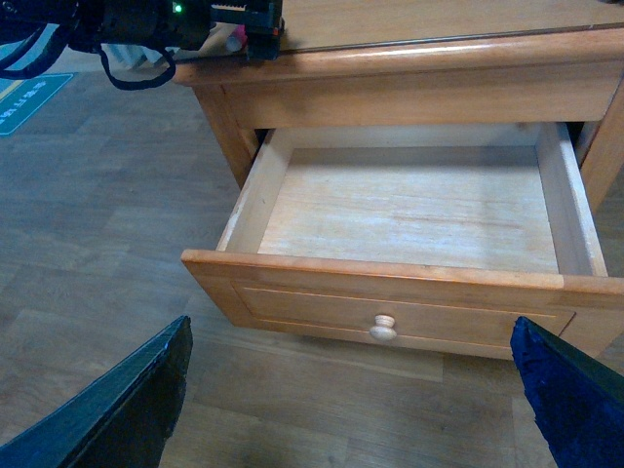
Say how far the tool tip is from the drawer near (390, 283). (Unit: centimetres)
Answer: It measures 21.9 cm.
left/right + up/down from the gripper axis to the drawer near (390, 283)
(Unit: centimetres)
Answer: You'd move 5.4 cm to the right and 11.7 cm down.
